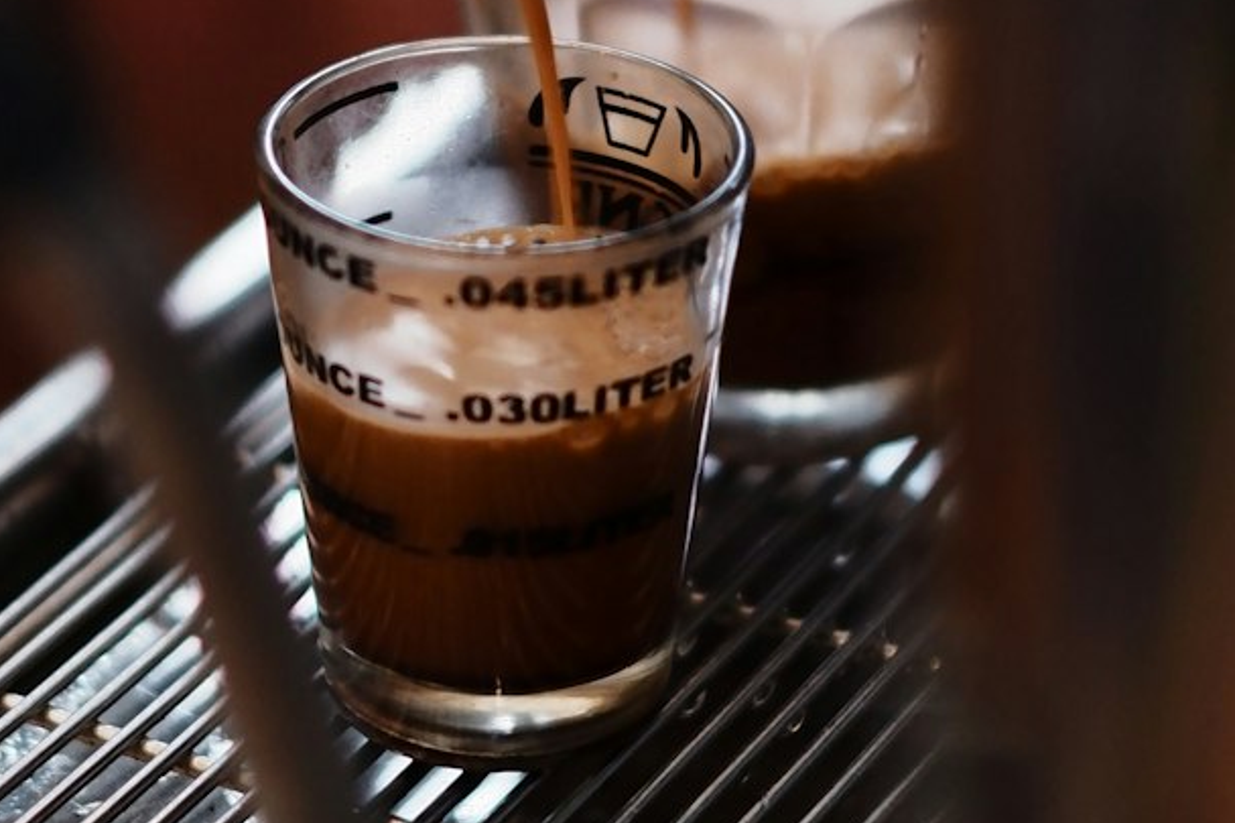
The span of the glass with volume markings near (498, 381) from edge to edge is 4.0 cm.
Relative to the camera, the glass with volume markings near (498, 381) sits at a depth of 54.3 cm.
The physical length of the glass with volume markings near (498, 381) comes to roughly 6.9 cm.
